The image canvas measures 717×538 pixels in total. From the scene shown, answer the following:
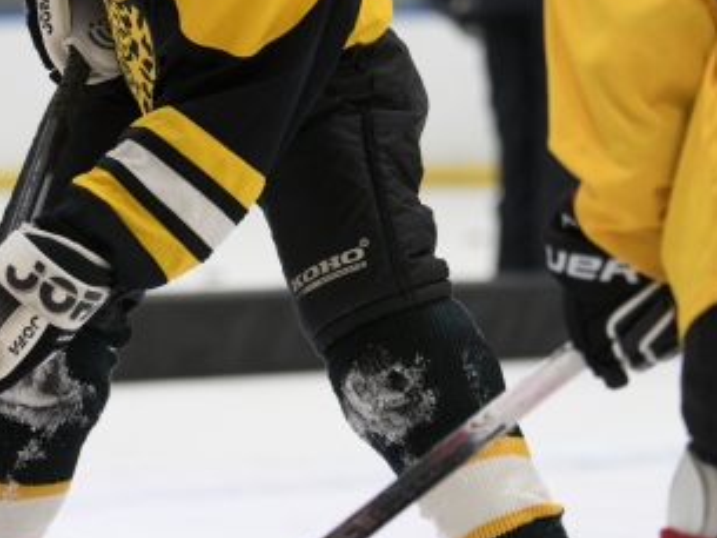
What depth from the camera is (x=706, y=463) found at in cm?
308

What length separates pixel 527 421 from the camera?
8004 millimetres

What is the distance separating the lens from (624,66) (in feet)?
10.2

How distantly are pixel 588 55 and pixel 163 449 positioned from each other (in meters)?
4.64

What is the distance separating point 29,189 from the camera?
14.5ft

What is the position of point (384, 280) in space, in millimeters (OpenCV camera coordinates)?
(21, 10, 4252)

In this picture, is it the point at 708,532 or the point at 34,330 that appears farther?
the point at 34,330

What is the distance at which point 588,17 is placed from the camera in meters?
3.13

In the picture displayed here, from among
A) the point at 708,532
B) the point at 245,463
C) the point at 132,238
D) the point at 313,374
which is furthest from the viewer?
the point at 313,374

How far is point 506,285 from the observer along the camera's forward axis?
9555 mm

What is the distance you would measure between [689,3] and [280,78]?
837mm

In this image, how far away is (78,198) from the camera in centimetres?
381

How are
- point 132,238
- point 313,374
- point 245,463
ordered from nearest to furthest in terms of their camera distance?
point 132,238 < point 245,463 < point 313,374

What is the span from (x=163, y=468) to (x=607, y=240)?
424 cm

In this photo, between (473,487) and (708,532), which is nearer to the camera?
(708,532)

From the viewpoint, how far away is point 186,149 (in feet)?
12.5

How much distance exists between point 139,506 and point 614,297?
358 centimetres

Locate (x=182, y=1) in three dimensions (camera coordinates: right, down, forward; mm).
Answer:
(-131, -200, 3865)

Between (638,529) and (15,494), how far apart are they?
2.01 meters

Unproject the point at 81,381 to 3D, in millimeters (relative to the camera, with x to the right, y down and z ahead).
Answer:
(-240, 97, 4480)

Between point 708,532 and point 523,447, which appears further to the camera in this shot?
point 523,447

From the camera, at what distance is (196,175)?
150 inches

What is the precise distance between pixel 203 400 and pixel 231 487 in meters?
1.74
